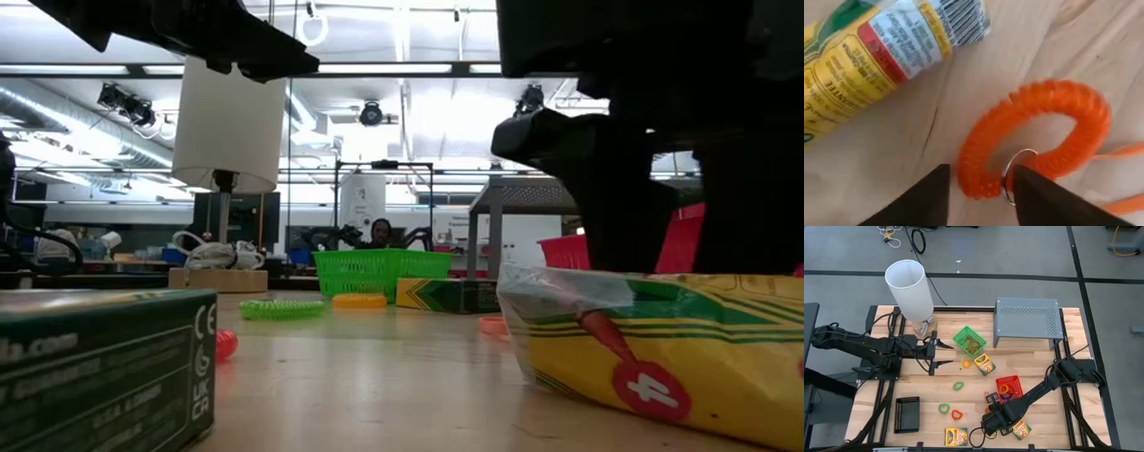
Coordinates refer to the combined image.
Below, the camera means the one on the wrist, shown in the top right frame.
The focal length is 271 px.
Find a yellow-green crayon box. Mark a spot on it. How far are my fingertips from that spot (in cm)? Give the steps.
Where the fingertips would meet: pixel (988, 175), depth ≈ 10.9 cm
Yellow-green crayon box: pixel (840, 65), depth ≈ 6.6 cm
Forward = object depth - fingertip depth = 6.6 - 10.9 = -4.3 cm
Right of the fingertips ≈ -4.0 cm
Down from the fingertips ≈ -3.4 cm
Total distance = √(forward² + right² + down²) = √((-4.3)² + (-4.0)² + (-3.4)²) = 6.8 cm
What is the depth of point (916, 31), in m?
0.067
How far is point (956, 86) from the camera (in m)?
0.103
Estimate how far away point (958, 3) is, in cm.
6.9
